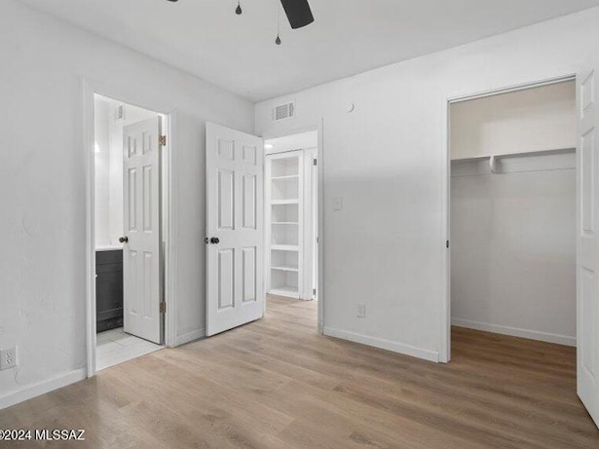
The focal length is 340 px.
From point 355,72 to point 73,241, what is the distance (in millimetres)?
2748

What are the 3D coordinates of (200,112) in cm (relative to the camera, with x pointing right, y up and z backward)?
(-99, 111, -339)

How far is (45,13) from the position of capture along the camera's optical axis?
2297 millimetres

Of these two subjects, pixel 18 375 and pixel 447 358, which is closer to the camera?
pixel 18 375

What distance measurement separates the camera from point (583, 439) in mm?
1785

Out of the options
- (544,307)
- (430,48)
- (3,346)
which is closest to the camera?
(3,346)

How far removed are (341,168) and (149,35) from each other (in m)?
1.94

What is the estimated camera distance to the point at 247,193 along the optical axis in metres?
3.79

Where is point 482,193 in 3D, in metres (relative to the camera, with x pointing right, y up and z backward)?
(1.96, 0.33, -3.63)

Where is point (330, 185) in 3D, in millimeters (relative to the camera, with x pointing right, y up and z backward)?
(316, 394, -3444)

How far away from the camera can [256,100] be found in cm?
397

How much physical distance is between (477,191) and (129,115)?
3.91m

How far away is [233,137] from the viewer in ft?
11.8

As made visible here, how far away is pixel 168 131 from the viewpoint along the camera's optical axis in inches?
122

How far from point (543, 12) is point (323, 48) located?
1.52m

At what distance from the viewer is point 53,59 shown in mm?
2340

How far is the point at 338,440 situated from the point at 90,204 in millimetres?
2286

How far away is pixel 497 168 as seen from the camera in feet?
11.6

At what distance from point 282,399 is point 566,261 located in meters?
2.93

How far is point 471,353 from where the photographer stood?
9.81ft

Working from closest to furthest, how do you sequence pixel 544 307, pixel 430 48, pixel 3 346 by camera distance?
1. pixel 3 346
2. pixel 430 48
3. pixel 544 307

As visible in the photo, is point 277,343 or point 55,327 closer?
point 55,327
